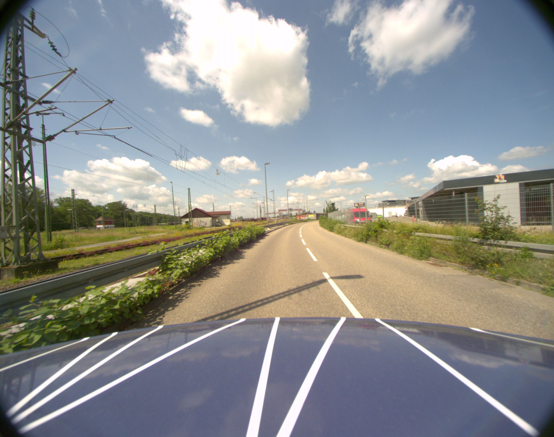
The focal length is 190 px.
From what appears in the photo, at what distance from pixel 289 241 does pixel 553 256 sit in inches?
455

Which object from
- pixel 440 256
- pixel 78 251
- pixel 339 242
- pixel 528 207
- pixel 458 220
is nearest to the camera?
pixel 440 256

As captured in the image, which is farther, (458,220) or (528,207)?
(458,220)

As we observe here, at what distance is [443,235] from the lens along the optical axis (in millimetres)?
6760

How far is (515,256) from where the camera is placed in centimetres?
445

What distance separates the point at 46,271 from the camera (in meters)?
7.98

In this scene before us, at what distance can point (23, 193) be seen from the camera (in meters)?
7.96

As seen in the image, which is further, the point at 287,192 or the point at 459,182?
the point at 287,192

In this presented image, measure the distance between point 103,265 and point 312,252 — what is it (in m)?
10.6

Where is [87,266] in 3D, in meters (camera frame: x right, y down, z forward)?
(-9.42, 2.27, 9.63)

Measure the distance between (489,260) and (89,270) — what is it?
13957 millimetres

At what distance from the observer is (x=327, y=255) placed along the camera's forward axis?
8788 mm

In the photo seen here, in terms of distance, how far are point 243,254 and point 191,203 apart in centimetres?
5608

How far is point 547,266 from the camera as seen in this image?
394 cm

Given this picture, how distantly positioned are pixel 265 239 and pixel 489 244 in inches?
490

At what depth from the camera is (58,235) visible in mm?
22672

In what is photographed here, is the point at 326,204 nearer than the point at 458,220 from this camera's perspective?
No

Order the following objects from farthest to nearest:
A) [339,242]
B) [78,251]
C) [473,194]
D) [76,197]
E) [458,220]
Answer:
[76,197] → [473,194] → [78,251] → [339,242] → [458,220]

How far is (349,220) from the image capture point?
19.2 meters

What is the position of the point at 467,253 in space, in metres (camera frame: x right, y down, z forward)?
(5.25, 0.92, 5.39)

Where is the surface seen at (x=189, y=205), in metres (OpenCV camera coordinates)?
(-26.82, -4.56, 59.06)

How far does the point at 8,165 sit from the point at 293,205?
209 feet

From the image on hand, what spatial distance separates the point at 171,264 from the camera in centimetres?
475
